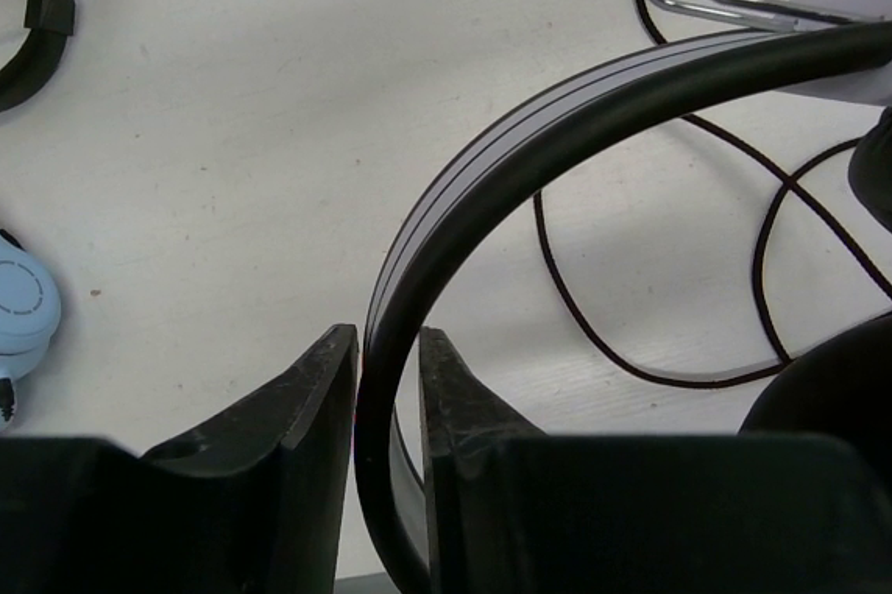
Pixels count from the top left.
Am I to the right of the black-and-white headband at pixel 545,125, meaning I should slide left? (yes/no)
no
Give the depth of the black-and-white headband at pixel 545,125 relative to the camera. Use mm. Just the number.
102
